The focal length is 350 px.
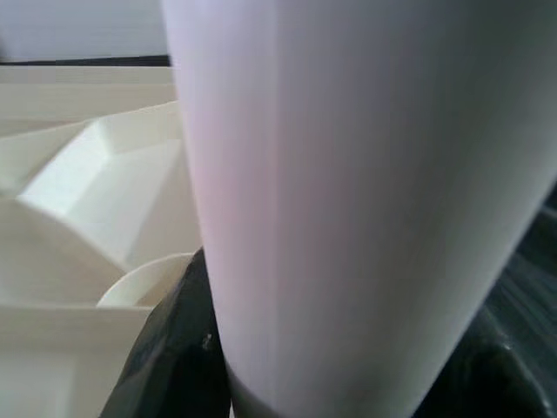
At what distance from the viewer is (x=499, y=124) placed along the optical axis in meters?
0.042

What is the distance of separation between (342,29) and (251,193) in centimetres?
2.5

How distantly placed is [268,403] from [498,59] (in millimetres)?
61

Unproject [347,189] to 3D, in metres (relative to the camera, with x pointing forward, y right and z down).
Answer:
(0.046, 0.009, -0.002)

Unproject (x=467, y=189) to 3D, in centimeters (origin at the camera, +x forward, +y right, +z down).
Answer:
(4.6, 2.5, -0.2)

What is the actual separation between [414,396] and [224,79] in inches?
2.42

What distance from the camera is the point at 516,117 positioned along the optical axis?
0.137ft

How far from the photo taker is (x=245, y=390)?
0.062 m

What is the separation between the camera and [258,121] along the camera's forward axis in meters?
0.046

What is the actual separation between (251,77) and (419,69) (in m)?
0.020

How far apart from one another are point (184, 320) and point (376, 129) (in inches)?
1.75

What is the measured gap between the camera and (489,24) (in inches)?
1.44

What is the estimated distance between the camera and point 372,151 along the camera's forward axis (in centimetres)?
4.4

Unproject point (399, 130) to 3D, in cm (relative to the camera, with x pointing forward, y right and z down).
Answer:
(4.2, 1.4, -0.9)

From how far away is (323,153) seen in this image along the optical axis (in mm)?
45

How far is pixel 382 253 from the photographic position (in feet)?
0.166

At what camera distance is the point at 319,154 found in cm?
4.5

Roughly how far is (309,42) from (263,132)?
0.012 meters
